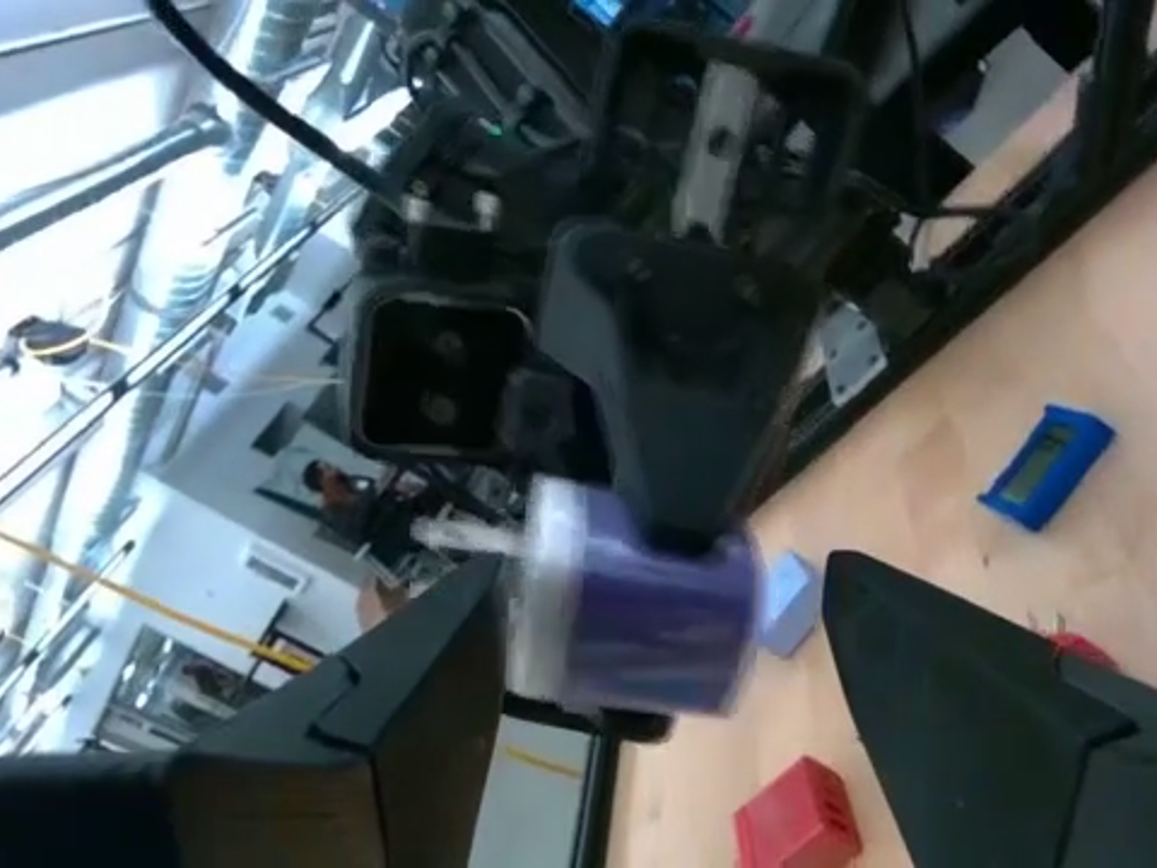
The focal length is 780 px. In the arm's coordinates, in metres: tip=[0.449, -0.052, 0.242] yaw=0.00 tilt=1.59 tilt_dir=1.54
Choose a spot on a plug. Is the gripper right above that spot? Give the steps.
Plug: at (642, 613)
Where the gripper would land: (694, 600)
Offset right in the picture: about -0.007 m
Offset up in the picture: about 0.002 m
Picture right, in the arm's axes = (cos(yaw), sin(yaw)) = (cos(0.00), sin(0.00)) = (1.000, 0.000)
Picture up, in the arm's axes = (-sin(yaw), cos(yaw)) = (0.000, 1.000)
Move = offset right * picture right + offset up * picture up = -0.007 * (1.000, 0.000) + 0.002 * (0.000, 1.000) = (-0.007, 0.002) m
Goal = tip + move = (0.449, -0.052) + (-0.007, 0.002) = (0.442, -0.050) m
Distance to move = sqrt((-0.007)^2 + 0.002^2) = 0.007 m
Lined up (within 0.02 m)? 0.007 < 0.02, so yes
